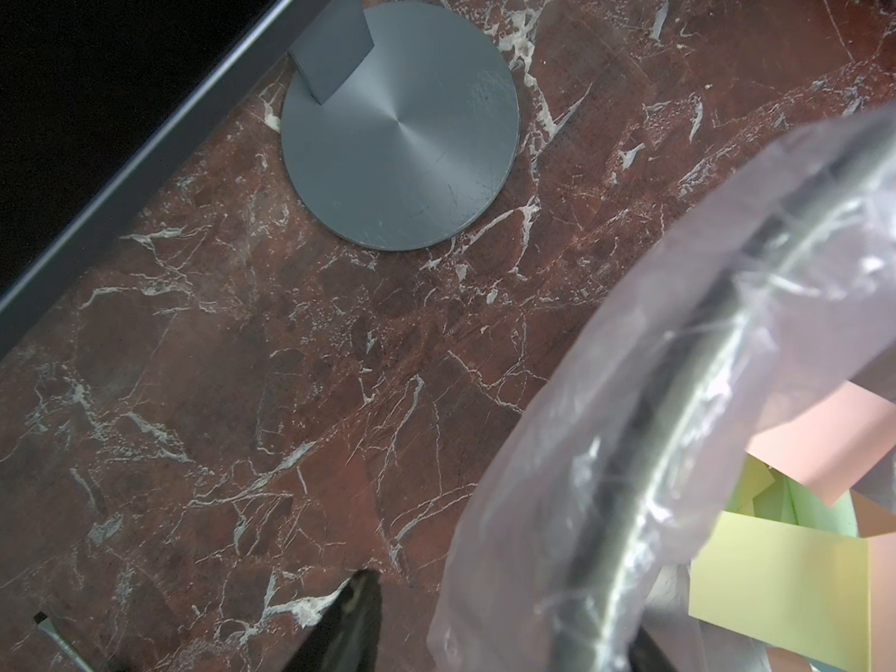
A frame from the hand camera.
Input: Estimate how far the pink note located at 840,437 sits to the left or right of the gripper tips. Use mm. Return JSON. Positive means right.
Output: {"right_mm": 168}
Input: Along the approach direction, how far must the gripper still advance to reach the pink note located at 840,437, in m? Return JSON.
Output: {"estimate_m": 0.086}
